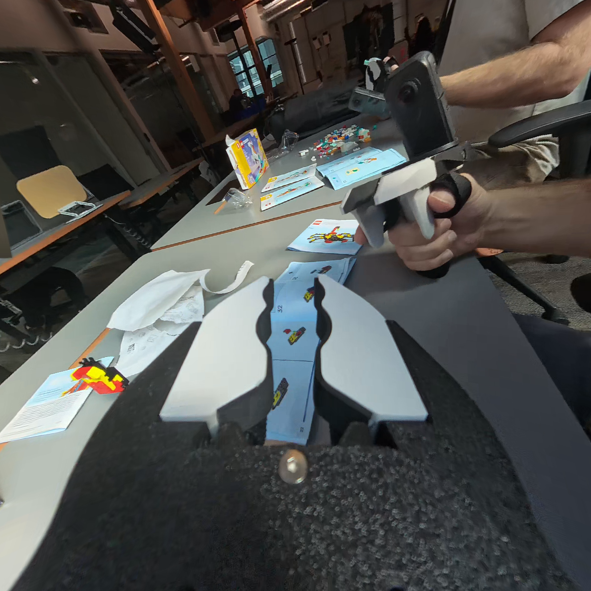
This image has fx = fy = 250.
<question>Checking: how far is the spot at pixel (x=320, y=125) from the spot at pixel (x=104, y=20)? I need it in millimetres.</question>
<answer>Roughly 6047 millimetres in a straight line.</answer>
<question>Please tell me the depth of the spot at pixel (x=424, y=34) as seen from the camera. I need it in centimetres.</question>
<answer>Depth: 379.4 centimetres.</answer>
